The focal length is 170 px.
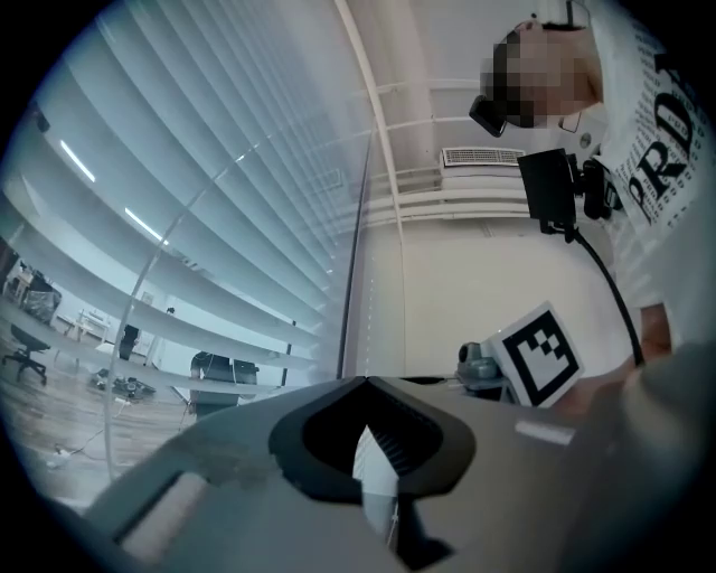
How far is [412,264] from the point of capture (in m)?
1.680

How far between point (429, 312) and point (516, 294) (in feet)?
2.895

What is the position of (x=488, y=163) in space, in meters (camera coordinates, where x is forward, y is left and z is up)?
(1.169, -1.222, 1.170)

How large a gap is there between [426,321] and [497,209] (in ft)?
4.621

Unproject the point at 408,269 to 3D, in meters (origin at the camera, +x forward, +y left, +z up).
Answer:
(1.667, -0.492, 0.174)

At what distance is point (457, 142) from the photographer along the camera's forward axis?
4.198 feet

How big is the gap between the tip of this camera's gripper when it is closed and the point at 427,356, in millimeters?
1367

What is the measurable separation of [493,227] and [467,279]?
0.862 m

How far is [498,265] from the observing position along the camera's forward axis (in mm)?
1423

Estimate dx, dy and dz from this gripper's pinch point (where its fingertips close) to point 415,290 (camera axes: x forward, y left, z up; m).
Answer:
(1.435, -0.513, 0.014)

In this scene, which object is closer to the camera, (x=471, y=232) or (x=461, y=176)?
(x=461, y=176)

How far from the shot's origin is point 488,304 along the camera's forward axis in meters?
1.296

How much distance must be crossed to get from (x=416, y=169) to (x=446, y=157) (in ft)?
1.290

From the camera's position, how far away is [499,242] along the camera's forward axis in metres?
1.532

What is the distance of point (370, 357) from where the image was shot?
386mm

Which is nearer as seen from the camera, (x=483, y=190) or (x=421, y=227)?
(x=483, y=190)

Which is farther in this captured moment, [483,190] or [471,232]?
[471,232]

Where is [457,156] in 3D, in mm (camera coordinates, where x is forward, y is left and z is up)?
(1226, -909, 1227)

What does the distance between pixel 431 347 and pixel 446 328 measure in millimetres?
213

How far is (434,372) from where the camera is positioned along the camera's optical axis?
118.6 centimetres

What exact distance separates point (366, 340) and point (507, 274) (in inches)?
69.25

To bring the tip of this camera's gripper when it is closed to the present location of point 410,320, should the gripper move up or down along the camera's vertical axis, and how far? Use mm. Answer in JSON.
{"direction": "down", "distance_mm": 248}

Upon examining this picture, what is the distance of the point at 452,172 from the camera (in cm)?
134.1

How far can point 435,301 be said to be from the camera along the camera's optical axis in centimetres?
144.5
